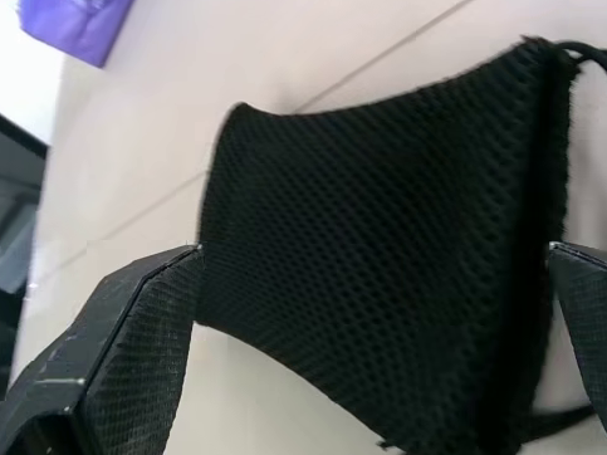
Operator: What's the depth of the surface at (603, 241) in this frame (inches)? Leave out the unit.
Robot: 4.6
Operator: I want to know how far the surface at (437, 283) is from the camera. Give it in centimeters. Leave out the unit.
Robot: 13.5
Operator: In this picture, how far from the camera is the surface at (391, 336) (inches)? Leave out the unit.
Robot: 5.6
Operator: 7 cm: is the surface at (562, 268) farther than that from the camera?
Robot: Yep
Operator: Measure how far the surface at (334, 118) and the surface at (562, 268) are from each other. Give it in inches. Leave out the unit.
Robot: 4.3
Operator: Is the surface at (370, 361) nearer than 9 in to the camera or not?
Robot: Yep
